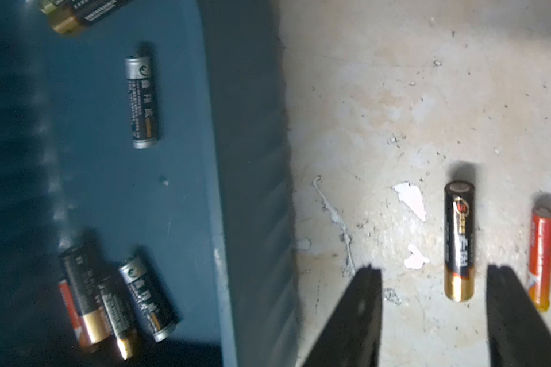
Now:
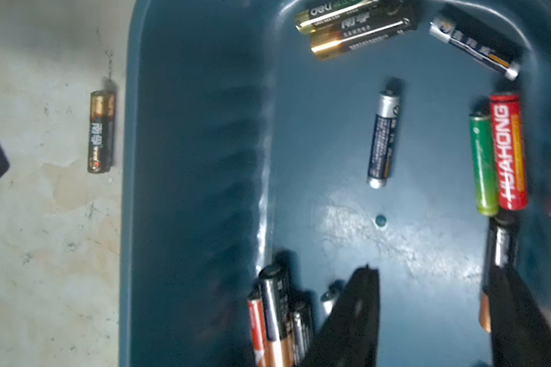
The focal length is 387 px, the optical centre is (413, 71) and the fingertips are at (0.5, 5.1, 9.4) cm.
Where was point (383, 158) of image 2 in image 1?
[141, 118]
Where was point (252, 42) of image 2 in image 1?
[4, 32]
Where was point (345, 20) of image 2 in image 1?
out of view
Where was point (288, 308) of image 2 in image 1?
[93, 281]
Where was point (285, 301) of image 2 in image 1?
[89, 275]
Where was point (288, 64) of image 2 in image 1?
[48, 47]
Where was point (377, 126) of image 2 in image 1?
[129, 89]
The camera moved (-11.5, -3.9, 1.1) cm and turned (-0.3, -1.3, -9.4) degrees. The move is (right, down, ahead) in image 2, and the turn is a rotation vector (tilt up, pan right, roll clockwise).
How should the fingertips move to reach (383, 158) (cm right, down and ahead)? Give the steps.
In image 1: (141, 118)
Lens distortion: small
With the camera's turn undone = (141, 118) rotated by (0.3, 1.3, 9.4) degrees = (150, 72)
Disparity in x = 150 - 383 = -233 px
Pixels from centre = 150 - 413 = -263 px
Depth = (focal length × move right - pixels from centre × move ahead) / disparity = (387 × (-11.5) - (-263) × 1.1) / (-233) = (-4450.5 - (-289.3)) / (-233) = -4161.2 / (-233) = 17.9 cm
Right of the camera ≈ -1.4 cm
Down from the camera ≈ 3.8 cm
Offset = (right, down, depth) - fingertips = (-1.4, 3.8, 17.9) - (0.5, 5.1, 9.4) = (-1.9, -1.3, 8.5) cm
Would the fingertips close on that exact spot? no
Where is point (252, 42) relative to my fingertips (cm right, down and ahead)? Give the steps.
In image 1: (4, 32)
Lens distortion: small
With the camera's turn undone = (4, 32) rotated by (0.3, 1.3, 9.4) degrees = (33, -33)
Disparity in x = 33 - 252 = -219 px
Pixels from centre = 33 - 413 = -380 px
Depth = (focal length × move right - pixels from centre × move ahead) / disparity = (387 × (-11.5) - (-380) × 1.1) / (-219) = (-4450.5 - (-418)) / (-219) = -4032.5 / (-219) = 18.4 cm
Right of the camera = (x - centre x) × depth / focal length = (252 - 413) × 18.4 / 387 = -7.7 cm
Down from the camera = (y - centre y) × depth / focal length = (42 - 71) × 18.4 / 387 = -1.4 cm
Offset = (right, down, depth) - fingertips = (-7.7, -1.4, 18.4) - (0.5, 5.1, 9.4) = (-8.2, -6.5, 9.0) cm
Would the fingertips close on that exact spot? no
